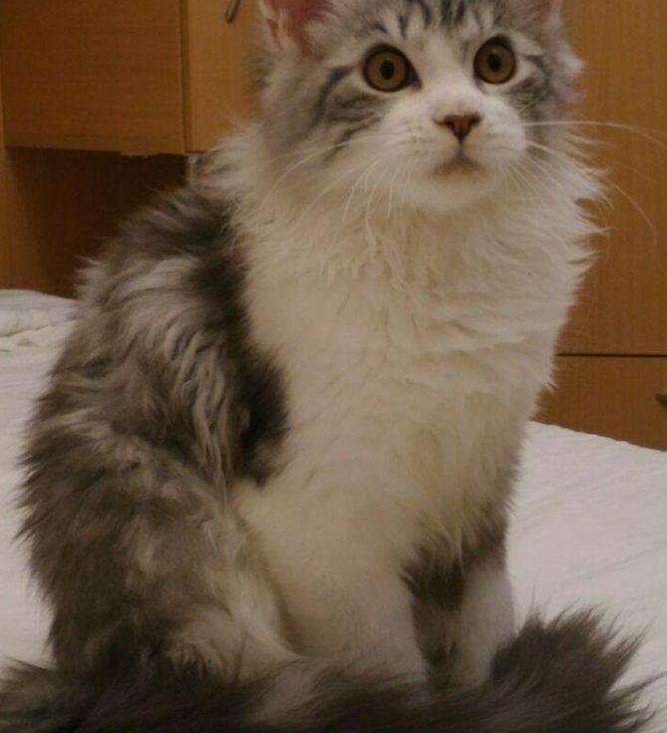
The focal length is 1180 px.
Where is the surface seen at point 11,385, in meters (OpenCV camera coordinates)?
(-0.65, 0.04, 2.35)

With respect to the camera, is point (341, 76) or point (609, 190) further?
point (609, 190)

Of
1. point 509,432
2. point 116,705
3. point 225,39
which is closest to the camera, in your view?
point 116,705

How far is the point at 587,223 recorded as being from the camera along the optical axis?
1245 mm

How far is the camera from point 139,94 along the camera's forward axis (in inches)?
115

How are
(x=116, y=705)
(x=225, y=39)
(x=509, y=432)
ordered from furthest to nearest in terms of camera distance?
1. (x=225, y=39)
2. (x=509, y=432)
3. (x=116, y=705)

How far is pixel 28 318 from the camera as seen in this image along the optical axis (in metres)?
2.76

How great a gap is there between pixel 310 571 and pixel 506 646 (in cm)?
26

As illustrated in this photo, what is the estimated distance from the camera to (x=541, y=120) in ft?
3.81

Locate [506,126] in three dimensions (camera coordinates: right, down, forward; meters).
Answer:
(0.16, -0.22, 1.07)

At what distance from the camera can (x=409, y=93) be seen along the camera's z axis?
109cm

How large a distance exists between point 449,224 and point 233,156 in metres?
0.28

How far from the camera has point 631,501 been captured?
171cm

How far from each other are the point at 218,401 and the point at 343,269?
17 centimetres

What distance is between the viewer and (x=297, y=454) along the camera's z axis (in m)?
1.05

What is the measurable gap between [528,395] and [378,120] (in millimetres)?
302

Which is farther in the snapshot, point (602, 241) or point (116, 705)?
point (602, 241)

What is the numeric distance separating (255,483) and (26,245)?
2.89 meters

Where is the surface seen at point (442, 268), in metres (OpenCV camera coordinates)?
(0.10, -0.09, 1.12)

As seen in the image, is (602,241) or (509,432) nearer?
(509,432)

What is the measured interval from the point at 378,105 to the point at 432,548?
17.0 inches

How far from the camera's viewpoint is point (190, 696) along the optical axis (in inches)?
37.6

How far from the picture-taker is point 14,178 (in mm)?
3703
